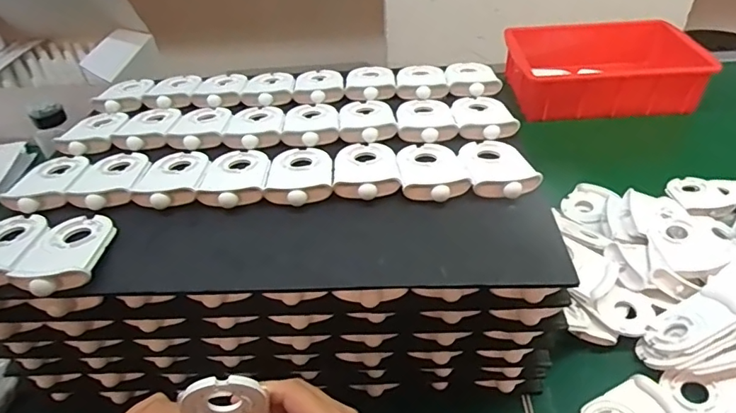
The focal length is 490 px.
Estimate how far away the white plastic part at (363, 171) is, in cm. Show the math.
Edge pixels: (333, 172), (399, 172)
Real span ≈ 6.1 cm
Apparent span = 399 - 333 = 66 px
Distance from the camera = focal length · real span / apparent span = 490 · 6.1 / 66 = 45.3 cm
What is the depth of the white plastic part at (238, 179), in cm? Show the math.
Edge pixels: (201, 179), (266, 179)
Real span ≈ 6.0 cm
Apparent span = 266 - 201 = 65 px
Distance from the camera = focal length · real span / apparent span = 490 · 6.0 / 65 = 45.2 cm
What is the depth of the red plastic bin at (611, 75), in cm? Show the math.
Edge pixels: (505, 75), (721, 64)
Real span ≈ 39.5 cm
Apparent span = √((721 - 505)² + (75 - 64)²) = 216 px
Distance from the camera = focal length · real span / apparent span = 490 · 39.5 / 216 = 89.6 cm
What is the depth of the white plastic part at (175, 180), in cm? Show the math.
Edge pixels: (132, 189), (203, 173)
Real span ≈ 6.8 cm
Apparent span = √((203 - 132)² + (189 - 173)²) = 73 px
Distance from the camera = focal length · real span / apparent span = 490 · 6.8 / 73 = 45.6 cm
